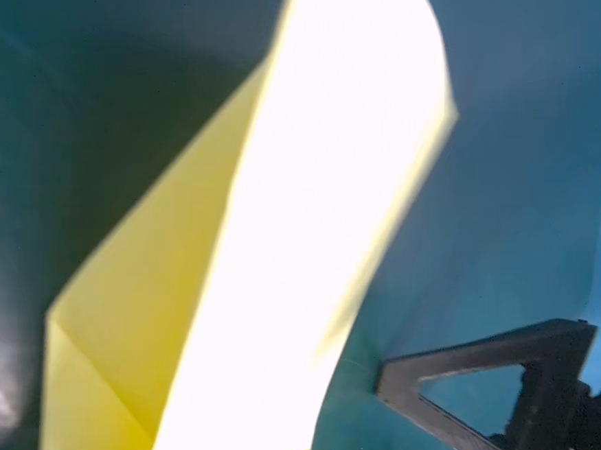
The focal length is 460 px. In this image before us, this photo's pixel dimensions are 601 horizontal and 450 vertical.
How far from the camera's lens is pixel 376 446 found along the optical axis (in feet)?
0.669

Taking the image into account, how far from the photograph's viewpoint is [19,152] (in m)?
0.065

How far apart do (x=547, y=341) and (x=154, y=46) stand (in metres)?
0.174

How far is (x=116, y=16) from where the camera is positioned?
0.075m

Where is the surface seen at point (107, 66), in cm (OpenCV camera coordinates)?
(-3.2, -2.4, 7.5)

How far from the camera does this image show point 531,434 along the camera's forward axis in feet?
0.635

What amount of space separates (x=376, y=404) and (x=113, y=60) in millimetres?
167

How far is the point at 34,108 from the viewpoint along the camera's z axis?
0.216 feet

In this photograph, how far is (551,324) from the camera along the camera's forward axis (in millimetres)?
199

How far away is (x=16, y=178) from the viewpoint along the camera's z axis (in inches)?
2.55

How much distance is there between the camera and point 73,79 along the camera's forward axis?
0.231 feet

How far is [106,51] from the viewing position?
7.4cm

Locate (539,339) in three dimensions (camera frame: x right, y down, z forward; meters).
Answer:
(0.085, 0.042, 0.192)

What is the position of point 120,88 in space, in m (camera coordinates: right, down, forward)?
(-0.030, -0.021, 0.077)

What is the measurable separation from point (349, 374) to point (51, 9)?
148 millimetres
